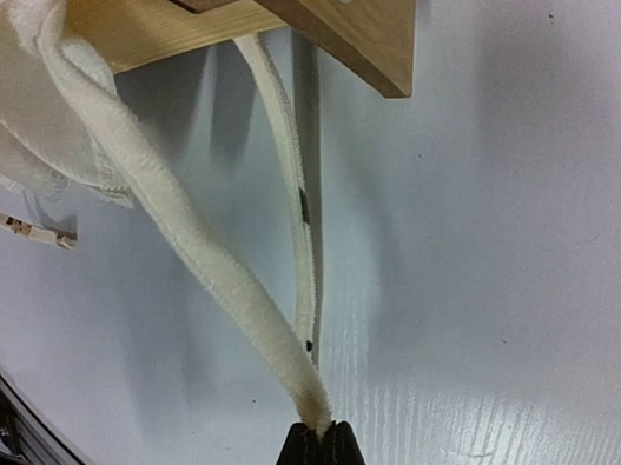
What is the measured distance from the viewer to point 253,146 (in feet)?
0.585

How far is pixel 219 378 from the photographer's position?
0.192 m

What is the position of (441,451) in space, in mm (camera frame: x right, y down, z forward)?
(50, 85, 135)

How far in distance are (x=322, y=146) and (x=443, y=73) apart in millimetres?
56

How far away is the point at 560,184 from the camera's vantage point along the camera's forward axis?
0.377 feet

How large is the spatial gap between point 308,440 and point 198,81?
0.180 meters

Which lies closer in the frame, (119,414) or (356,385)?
(356,385)

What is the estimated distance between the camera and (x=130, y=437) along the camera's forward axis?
0.790 ft

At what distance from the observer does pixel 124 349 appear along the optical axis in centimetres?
23.6

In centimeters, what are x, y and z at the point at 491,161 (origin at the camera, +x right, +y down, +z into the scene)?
(6.2, -2.4, 12.7)

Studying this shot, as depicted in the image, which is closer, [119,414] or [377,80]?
[377,80]

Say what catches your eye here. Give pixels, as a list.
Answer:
- thicker strap [183,232]

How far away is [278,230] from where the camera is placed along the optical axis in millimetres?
172

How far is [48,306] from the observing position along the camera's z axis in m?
0.301

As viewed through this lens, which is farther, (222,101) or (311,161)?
(222,101)

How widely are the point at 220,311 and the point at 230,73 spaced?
0.116 m

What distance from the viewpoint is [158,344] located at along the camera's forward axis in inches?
8.54

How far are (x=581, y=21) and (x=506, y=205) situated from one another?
0.243ft
